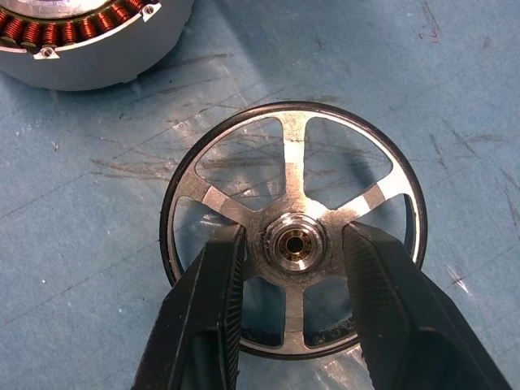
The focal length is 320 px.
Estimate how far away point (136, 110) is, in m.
0.13
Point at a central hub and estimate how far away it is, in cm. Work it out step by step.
Location: (295, 237)
Endpoints: (265, 242), (324, 242)
Size in pixels = 324 - 265 = 59 px
True size ≈ 1.8 cm
Distance = focal length * true size / size in pixels = 320 * 1.8 / 59 = 9.8 cm
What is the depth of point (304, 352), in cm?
9.7
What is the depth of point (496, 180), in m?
0.13
